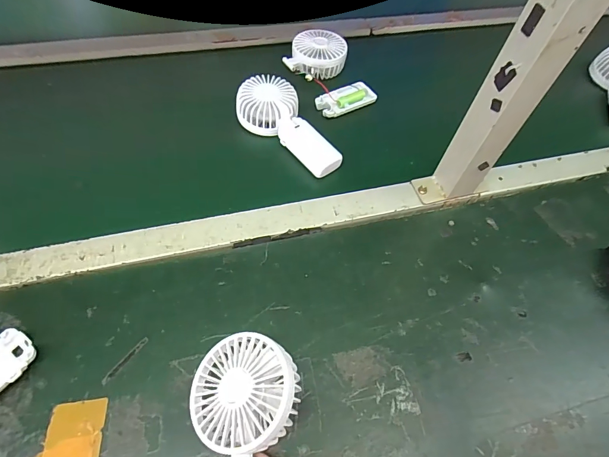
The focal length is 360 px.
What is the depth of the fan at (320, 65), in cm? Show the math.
Opposite edges: (302, 31), (349, 112)
Physical size ≈ 14.8 cm
Size in the image = √((349 − 302)² + (112 − 31)²) = 94 px
Distance = focal length × physical size / size in the image = 360 × 14.8 / 94 = 56.7 cm
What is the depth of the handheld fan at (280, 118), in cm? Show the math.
Opposite edges: (248, 78), (320, 178)
Physical size ≈ 16.9 cm
Size in the image = √((320 − 248)² + (178 − 78)²) = 123 px
Distance = focal length × physical size / size in the image = 360 × 16.9 / 123 = 49.5 cm
